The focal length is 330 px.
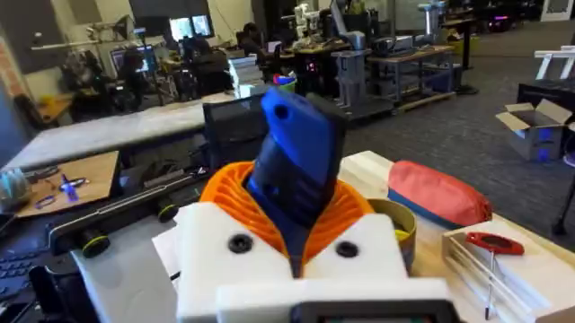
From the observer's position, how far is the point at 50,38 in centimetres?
430.9

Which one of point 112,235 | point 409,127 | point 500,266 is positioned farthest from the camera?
point 409,127

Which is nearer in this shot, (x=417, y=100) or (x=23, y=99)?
(x=23, y=99)

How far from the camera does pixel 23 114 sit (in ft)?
9.437

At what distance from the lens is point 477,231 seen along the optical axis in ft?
1.714

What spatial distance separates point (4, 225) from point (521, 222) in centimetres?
248.3

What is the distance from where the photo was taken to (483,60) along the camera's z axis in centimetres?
650.4

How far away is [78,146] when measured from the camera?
2.009 m

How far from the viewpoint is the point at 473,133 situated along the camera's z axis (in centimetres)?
337.8

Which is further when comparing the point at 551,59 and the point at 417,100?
the point at 417,100

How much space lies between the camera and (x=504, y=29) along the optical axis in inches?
247.35

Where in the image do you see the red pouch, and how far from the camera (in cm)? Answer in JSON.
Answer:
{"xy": [440, 197], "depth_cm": 65.1}

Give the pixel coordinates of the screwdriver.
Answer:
(301, 166)

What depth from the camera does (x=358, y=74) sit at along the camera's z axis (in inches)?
170.09

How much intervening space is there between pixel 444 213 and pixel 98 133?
2.309 metres

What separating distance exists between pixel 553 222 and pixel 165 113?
2.739 m

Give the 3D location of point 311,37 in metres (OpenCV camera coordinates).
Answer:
(0.291, -1.743, 4.794)

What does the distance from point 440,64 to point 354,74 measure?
4.947 feet

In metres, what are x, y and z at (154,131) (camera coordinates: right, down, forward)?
(-0.888, -0.162, 2.138)
